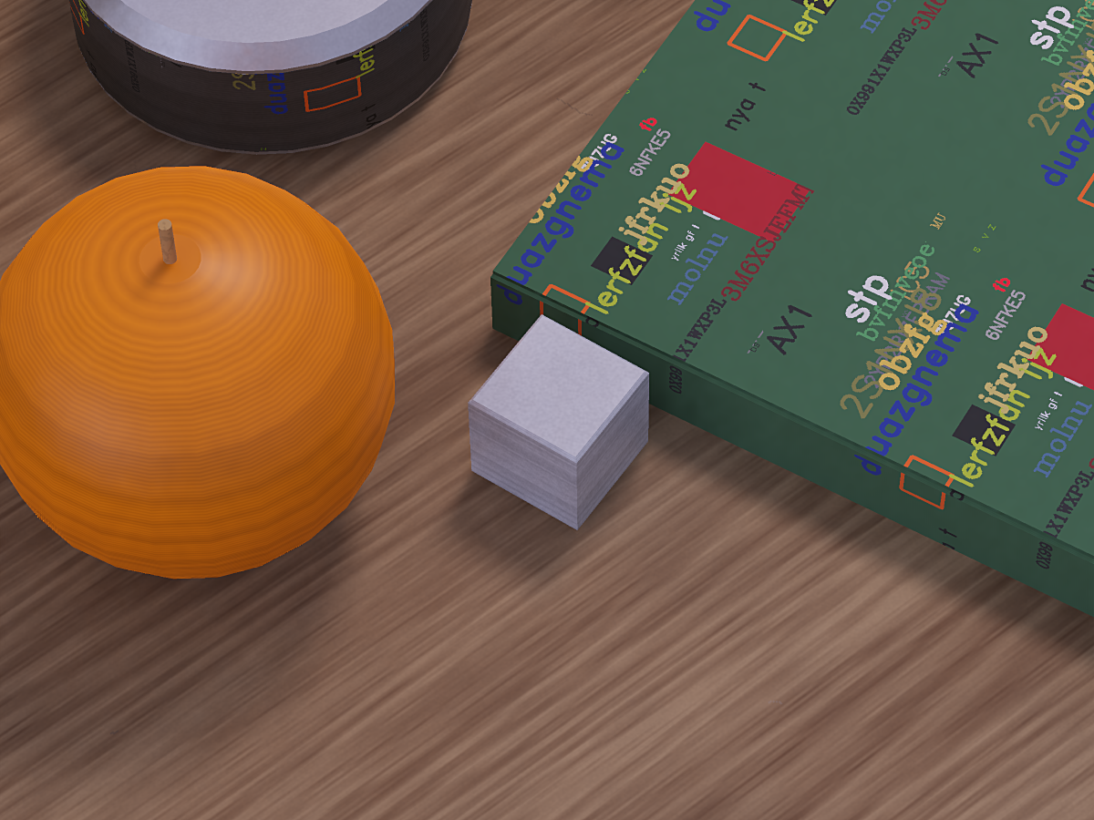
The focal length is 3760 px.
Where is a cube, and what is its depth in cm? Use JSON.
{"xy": [559, 421], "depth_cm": 71.3}
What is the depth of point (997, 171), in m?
0.753
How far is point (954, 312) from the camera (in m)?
0.734
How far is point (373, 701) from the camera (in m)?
0.708
